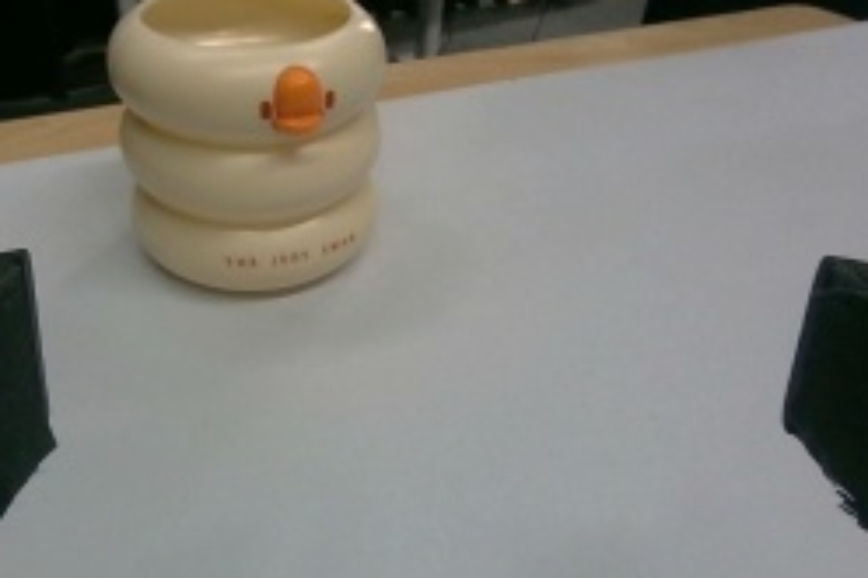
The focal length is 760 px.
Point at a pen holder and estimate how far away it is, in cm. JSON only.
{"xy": [243, 57], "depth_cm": 25.1}
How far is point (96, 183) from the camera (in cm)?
37.3
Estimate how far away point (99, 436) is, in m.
0.244
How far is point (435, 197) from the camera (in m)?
0.366
